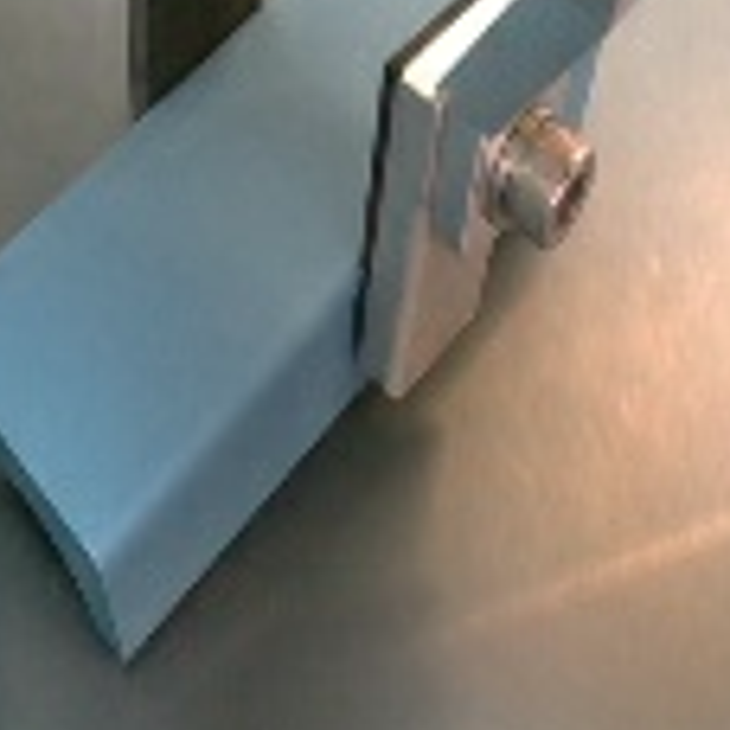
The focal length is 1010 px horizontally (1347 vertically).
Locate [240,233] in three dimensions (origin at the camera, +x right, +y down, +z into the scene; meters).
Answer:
(-0.018, -0.014, 0.146)

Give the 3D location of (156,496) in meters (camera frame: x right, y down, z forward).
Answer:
(-0.027, 0.013, 0.129)

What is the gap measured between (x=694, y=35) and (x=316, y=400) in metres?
0.10

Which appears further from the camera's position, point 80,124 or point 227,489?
point 80,124

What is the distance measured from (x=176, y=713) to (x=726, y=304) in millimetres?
100

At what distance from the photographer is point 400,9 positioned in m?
0.17

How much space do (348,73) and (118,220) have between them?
4.2cm

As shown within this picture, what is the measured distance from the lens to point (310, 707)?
0.438ft

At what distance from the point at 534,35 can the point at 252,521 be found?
0.207 feet

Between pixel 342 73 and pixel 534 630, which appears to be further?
pixel 342 73

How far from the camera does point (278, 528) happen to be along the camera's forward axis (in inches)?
5.73

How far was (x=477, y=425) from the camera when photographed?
0.510 feet

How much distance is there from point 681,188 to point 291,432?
0.08m

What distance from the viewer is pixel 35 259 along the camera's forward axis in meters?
0.14

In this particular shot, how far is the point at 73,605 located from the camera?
13.8 cm

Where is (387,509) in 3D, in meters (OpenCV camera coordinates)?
(0.003, 0.016, 0.148)

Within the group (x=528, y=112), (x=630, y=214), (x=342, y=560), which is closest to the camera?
(x=528, y=112)

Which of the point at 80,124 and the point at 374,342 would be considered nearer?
the point at 374,342

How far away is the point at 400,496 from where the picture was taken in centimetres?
14.9

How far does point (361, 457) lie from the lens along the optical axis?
152 millimetres

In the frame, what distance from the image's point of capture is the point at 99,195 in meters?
0.15

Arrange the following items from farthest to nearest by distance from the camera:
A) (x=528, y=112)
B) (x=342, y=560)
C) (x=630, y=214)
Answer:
(x=630, y=214) > (x=342, y=560) > (x=528, y=112)

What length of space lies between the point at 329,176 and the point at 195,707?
0.06 meters
